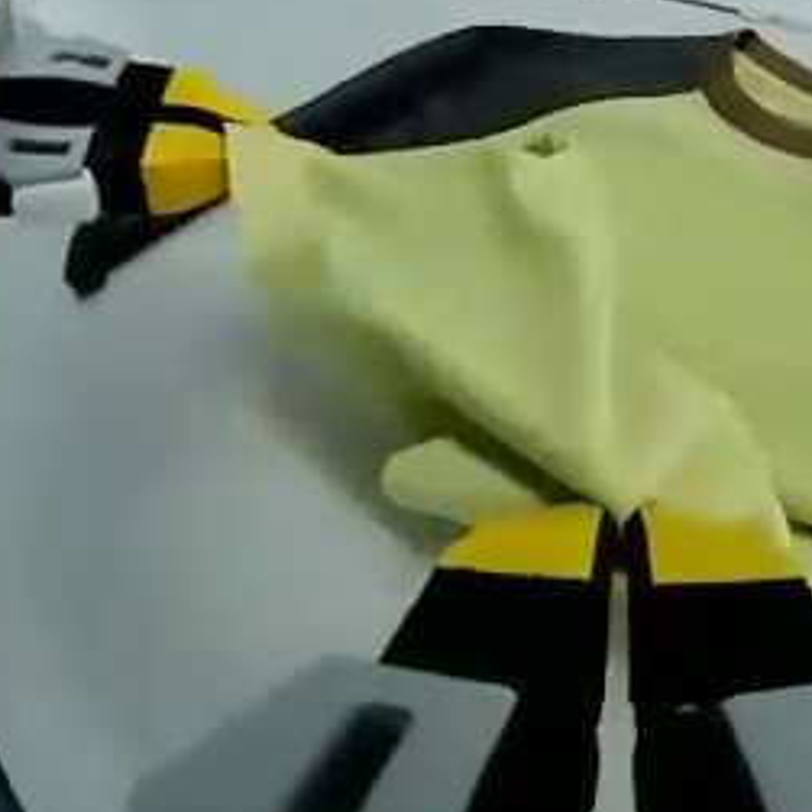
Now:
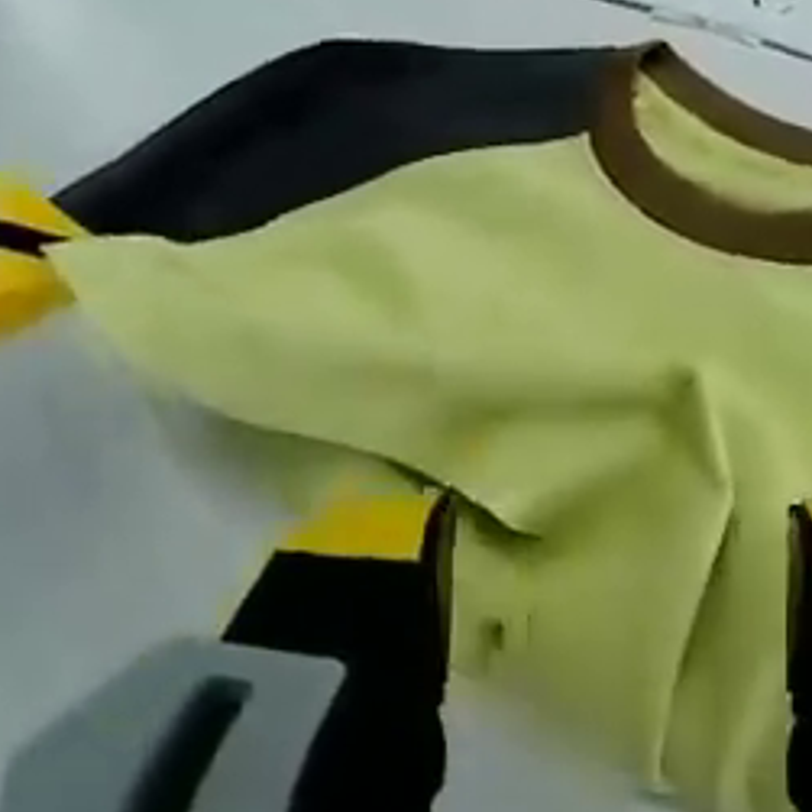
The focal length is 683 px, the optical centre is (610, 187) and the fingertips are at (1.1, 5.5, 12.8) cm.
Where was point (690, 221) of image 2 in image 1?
[780, 140]
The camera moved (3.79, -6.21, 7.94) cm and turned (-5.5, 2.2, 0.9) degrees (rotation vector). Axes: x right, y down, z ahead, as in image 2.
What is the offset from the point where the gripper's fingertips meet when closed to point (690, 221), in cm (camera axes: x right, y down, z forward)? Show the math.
In image 1: (780, 140)
Lens distortion: small
With the camera's turn undone = (780, 140) rotated by (5.5, -2.2, -0.9) degrees = (753, 72)
Parallax in y = 72 - 221 = -149 px
Pixels from centre = 72 - 187 = -115 px
Depth = (focal length · move down - pixels from centre · move ahead) / parallax = (683 · (-6.21) - (-115) · 7.94) / (-149) = (-4241.43 - (-913.1)) / (-149) = -3328.33 / (-149) = 22.3 cm
Right of the camera = (x - centre x) · depth / focal length = (690 - 610) · 22.3 / 683 = 2.6 cm
Down from the camera = (y - centre y) · depth / focal length = (221 - 187) · 22.3 / 683 = 1.1 cm
Offset = (right, down, depth) - fingertips = (2.6, 1.1, 22.3) - (1.1, 5.5, 12.8) = (1.5, -4.4, 9.5) cm
If I closed now, would that point be between the fingertips? no
